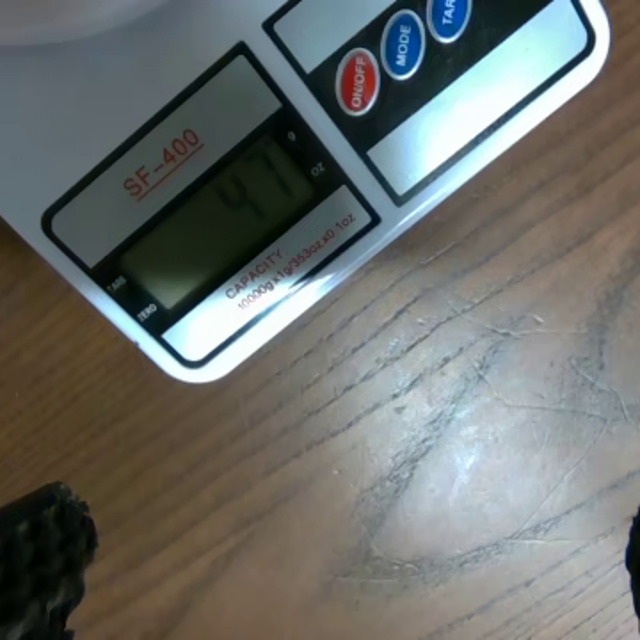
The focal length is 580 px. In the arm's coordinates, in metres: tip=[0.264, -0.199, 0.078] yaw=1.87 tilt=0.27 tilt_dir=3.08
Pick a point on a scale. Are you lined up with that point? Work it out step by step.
Scale: at (208, 148)
Where the gripper would land: (334, 369)
Gap right in the image ≈ -0.032 m
Gap up in the image ≈ 0.064 m
Image right, in the arm's axes = (cos(yaw), sin(yaw)) = (cos(1.87), sin(1.87)) = (-0.295, 0.956)
Image up, in the arm's axes = (-sin(yaw), cos(yaw)) = (-0.956, -0.295)
Move = gap right * image right + gap up * image up = -0.032 * (-0.295, 0.956) + 0.064 * (-0.956, -0.295) = (-0.052, -0.049) m
Target = tip + move = (0.264, -0.199) + (-0.052, -0.049) = (0.212, -0.248) m
Length of the move = sqrt((-0.052)^2 + (-0.049)^2) = 0.071 m
Lined up (within 0.02 m)? 0.071 >= 0.02, so no
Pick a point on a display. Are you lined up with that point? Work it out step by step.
Display: at (237, 214)
Where the gripper would land: (334, 369)
Gap right in the image ≈ -0.026 m
Gap up in the image ≈ 0.049 m
Image right, in the arm's axes = (cos(yaw), sin(yaw)) = (cos(1.87), sin(1.87)) = (-0.295, 0.956)
Image up, in the arm's axes = (-sin(yaw), cos(yaw)) = (-0.956, -0.295)
Move = gap right * image right + gap up * image up = -0.026 * (-0.295, 0.956) + 0.049 * (-0.956, -0.295) = (-0.039, -0.039) m
Target = tip + move = (0.264, -0.199) + (-0.039, -0.039) = (0.225, -0.238) m
Length of the move = sqrt((-0.039)^2 + (-0.039)^2) = 0.055 m
Lined up (within 0.02 m)? 0.055 >= 0.02, so no
